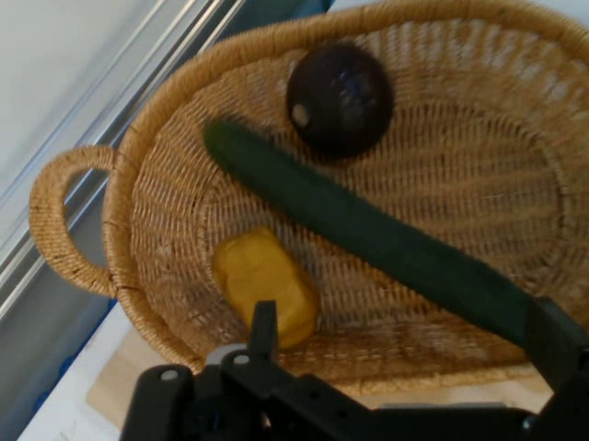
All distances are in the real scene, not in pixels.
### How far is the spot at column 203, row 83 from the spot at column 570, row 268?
11.4 in.

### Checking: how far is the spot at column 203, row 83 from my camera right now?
16.6 in.

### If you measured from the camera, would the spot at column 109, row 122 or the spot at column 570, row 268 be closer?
The spot at column 570, row 268.

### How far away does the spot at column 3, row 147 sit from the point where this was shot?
20.6 in.

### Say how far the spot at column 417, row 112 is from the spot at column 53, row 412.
14.5 in.

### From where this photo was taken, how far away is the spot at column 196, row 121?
17.2 in.

